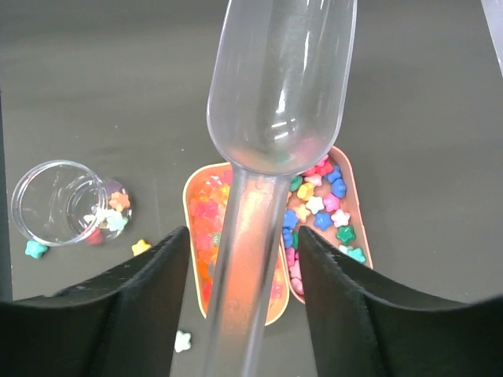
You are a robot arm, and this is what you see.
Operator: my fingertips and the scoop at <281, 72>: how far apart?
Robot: 3.0 inches.
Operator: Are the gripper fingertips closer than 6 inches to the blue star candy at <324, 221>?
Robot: No.
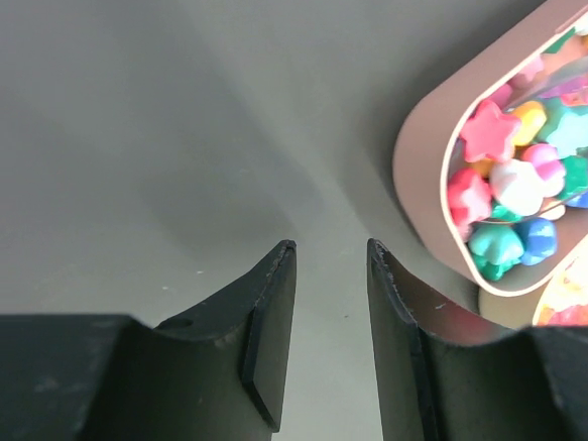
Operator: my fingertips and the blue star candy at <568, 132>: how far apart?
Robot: 4.8 inches.
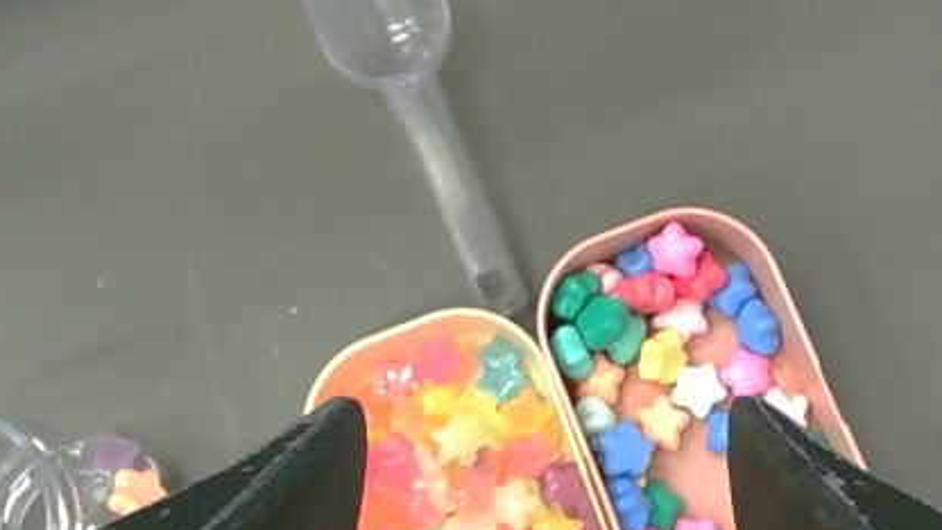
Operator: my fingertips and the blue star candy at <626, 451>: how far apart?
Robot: 8.4 inches.
